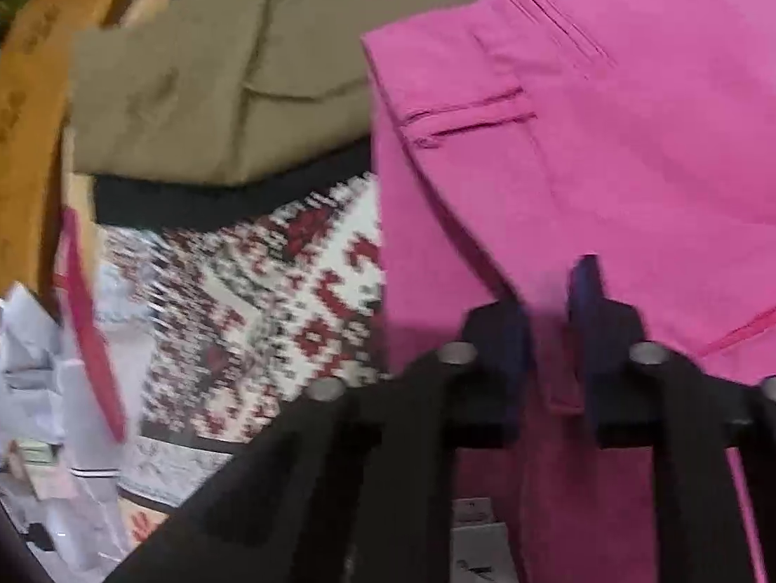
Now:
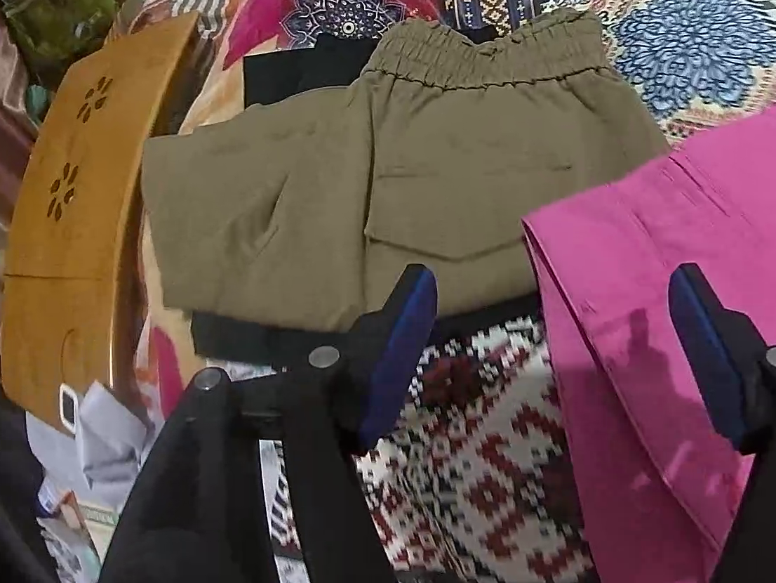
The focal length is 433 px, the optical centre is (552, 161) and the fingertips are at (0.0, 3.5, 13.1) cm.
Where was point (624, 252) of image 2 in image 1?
[454, 64]
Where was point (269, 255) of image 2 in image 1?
[162, 118]
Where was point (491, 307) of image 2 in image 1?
[347, 147]
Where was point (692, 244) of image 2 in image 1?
[525, 53]
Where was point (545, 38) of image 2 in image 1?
out of view
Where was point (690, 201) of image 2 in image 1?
[531, 20]
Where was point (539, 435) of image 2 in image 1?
[370, 268]
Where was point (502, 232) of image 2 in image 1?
[361, 71]
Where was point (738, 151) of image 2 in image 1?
out of view
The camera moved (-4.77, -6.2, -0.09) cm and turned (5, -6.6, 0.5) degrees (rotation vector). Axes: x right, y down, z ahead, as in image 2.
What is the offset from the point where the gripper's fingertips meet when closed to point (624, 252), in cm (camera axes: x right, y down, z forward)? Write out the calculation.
Match in image 1: (454, 64)
Lens distortion: small
Without the rotation = (454, 64) rotated by (-5, 6.6, -0.5) degrees = (506, 105)
Shift in y = 105 - 252 = -147 px
Pixels from centre = 105 - 161 = -56 px
Depth = (focal length * move down - pixels from centre * move ahead) / shift = (433 * (-6.2) - (-56) * (-0.09)) / (-147) = (-2684.6 - 5.04) / (-147) = -2689.64 / (-147) = 18.3 cm
Right of the camera = (x - centre x) * depth / focal length = (624 - 552) * 18.3 / 433 = 3.0 cm
Down from the camera = (y - centre y) * depth / focal length = (252 - 161) * 18.3 / 433 = 3.8 cm
Offset = (right, down, depth) - fingertips = (3.0, 3.8, 18.3) - (0.0, 3.5, 13.1) = (3.0, 0.3, 5.2) cm
If I closed now, would that point be between the fingertips? no
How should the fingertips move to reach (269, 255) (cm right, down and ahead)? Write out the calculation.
Match in image 1: (162, 118)
Lens distortion: too large to triangulate
Depth by eye ~ 20.9 cm
Right of the camera ~ -16.6 cm
Down from the camera ~ 5.5 cm
Offset = (right, down, depth) - fingertips = (-16.6, 5.5, 20.9) - (0.0, 3.5, 13.1) = (-16.6, 2.0, 7.8) cm
If I closed now, would that point be between the fingertips? no
